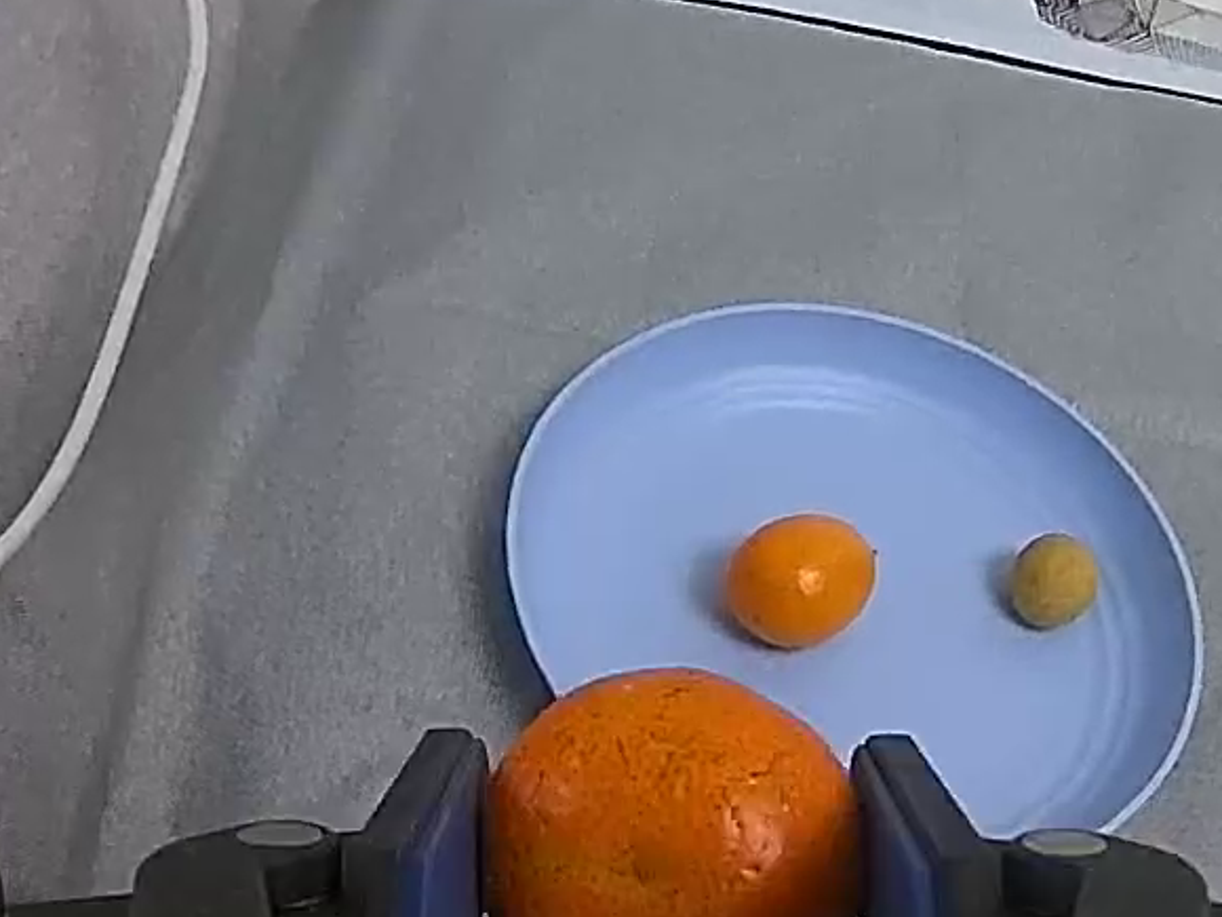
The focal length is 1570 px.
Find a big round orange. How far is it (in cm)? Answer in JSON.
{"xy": [671, 856], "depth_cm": 12.5}
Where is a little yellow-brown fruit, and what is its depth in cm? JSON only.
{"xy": [1054, 576], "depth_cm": 42.2}
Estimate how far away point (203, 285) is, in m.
0.40
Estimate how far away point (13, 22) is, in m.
0.31
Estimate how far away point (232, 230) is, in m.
0.41
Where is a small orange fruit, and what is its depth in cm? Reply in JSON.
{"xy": [801, 576], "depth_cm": 39.5}
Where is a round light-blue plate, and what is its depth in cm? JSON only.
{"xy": [660, 435], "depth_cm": 44.6}
